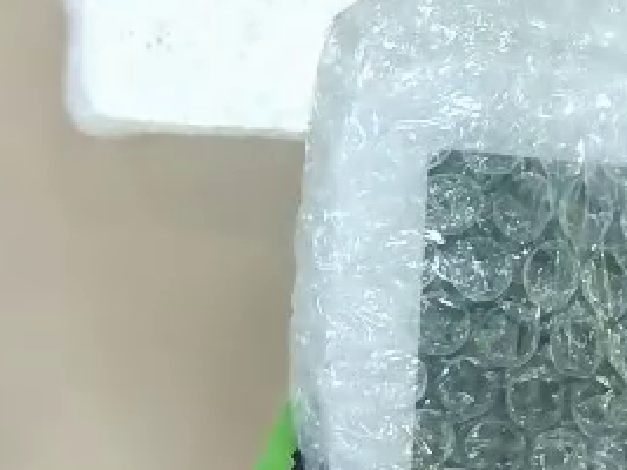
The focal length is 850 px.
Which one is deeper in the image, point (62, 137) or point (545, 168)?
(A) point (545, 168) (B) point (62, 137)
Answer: (B)
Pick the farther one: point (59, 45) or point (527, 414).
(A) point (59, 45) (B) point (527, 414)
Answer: (A)
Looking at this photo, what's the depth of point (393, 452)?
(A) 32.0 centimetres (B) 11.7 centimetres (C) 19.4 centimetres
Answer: (B)
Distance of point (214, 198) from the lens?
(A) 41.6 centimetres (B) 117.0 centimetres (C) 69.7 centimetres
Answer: (A)
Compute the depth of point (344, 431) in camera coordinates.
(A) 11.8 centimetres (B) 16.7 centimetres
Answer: (A)
